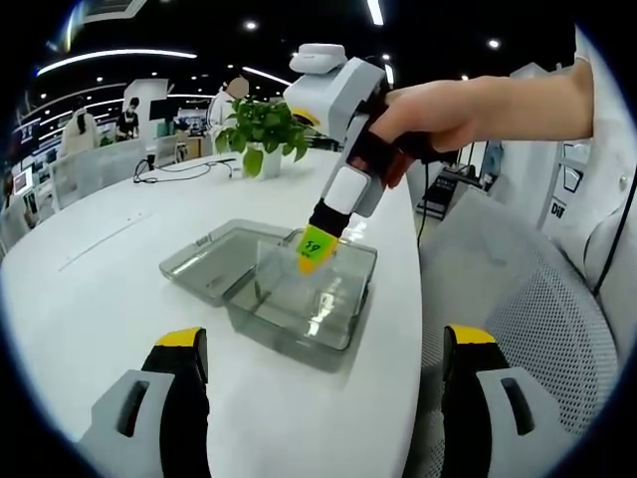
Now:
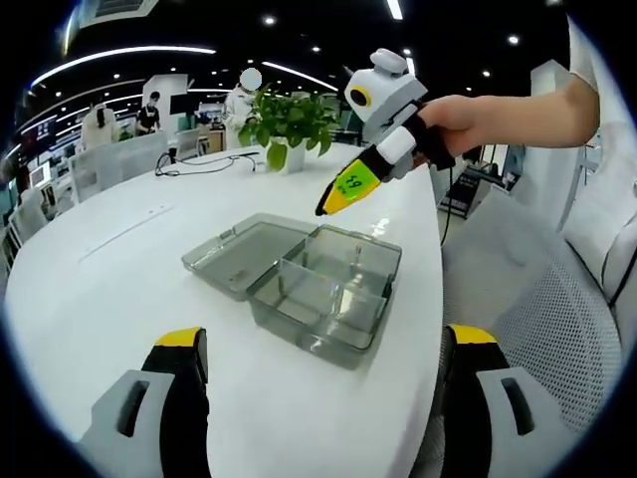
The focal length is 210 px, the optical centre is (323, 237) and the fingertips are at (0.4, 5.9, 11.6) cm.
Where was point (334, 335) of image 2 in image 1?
[313, 337]
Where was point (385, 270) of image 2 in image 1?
[361, 272]
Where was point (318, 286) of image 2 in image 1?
[295, 289]
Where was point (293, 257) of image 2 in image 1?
[268, 262]
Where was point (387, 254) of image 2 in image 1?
[363, 256]
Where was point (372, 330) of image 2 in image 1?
[350, 331]
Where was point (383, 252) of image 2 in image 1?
[359, 254]
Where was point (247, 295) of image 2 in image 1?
[223, 300]
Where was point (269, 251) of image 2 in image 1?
[244, 256]
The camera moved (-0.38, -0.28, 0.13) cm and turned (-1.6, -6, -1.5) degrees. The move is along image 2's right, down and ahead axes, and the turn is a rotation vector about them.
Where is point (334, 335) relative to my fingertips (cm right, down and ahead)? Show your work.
In image 1: (313, 337)
Lens distortion: small
With the camera's turn undone = (313, 337) rotated by (1.6, 6, 1.5) degrees = (332, 330)
Shift in y = 330 - 335 = -5 px, too small to triangulate
Depth ≈ 19.3 cm
Right of the camera ≈ 1.1 cm
Down from the camera ≈ 9.7 cm
From the fingertips = (right, down, depth) - fingertips = (1.1, 9.7, 19.3) - (0.4, 5.9, 11.6) = (0.7, 3.8, 7.7) cm
Between the fingers? no
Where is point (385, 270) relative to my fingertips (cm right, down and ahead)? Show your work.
In image 1: (361, 272)
Lens distortion: small
With the camera's turn undone = (361, 272) rotated by (1.6, 6, 1.5) degrees = (383, 268)
Shift in x = 383 - 385 = -2 px, too small to triangulate
Depth ≈ 27.1 cm
Right of the camera ≈ 8.3 cm
Down from the camera ≈ 4.3 cm
From the fingertips = (right, down, depth) - fingertips = (8.3, 4.3, 27.1) - (0.4, 5.9, 11.6) = (7.9, -1.6, 15.5) cm
Between the fingers? no
